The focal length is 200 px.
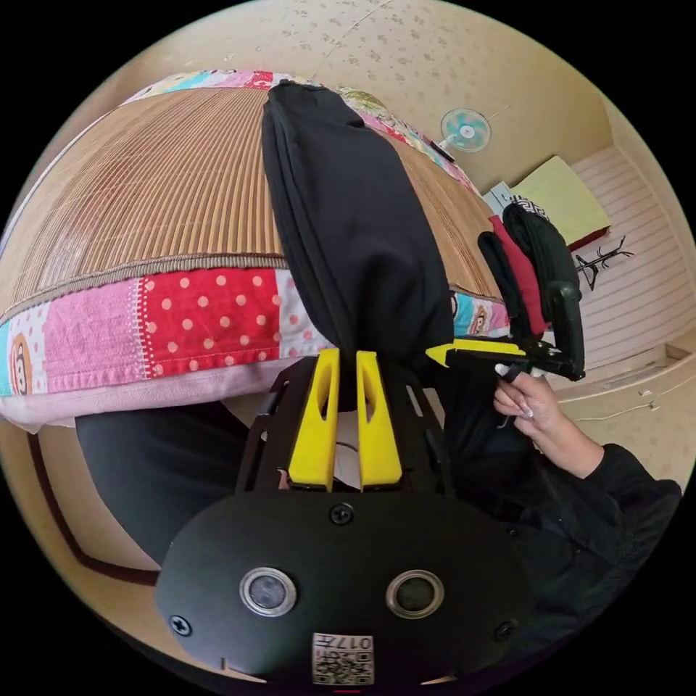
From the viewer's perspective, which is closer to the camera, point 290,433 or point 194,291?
point 290,433

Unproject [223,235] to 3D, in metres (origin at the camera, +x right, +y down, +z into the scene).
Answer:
(-0.117, -0.109, 0.146)

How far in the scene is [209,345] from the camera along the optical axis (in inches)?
5.69

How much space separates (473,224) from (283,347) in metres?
0.82

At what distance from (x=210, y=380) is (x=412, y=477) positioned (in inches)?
6.67

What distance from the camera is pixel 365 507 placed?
0.05 m

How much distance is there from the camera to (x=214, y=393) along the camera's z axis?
15.7cm

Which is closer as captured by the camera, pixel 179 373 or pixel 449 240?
pixel 179 373

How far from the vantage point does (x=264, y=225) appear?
0.17 m

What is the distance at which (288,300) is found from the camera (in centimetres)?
17.3

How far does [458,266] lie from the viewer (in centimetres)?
38.1

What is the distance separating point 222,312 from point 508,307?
0.69 meters

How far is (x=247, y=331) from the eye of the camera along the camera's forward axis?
0.528 feet

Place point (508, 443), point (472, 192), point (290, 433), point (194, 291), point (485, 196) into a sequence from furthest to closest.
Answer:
point (485, 196) > point (472, 192) > point (508, 443) > point (194, 291) > point (290, 433)

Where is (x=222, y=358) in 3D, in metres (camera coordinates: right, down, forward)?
(-0.109, 0.002, 0.154)

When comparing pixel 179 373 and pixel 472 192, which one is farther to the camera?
pixel 472 192

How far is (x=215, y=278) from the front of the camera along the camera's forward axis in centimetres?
14.1

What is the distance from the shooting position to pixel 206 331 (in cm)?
14.1

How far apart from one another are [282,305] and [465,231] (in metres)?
0.62

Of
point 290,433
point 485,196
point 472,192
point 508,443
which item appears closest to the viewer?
point 290,433

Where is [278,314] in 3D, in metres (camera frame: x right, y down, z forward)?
(-0.065, -0.036, 0.171)

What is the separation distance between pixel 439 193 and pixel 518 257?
0.33m
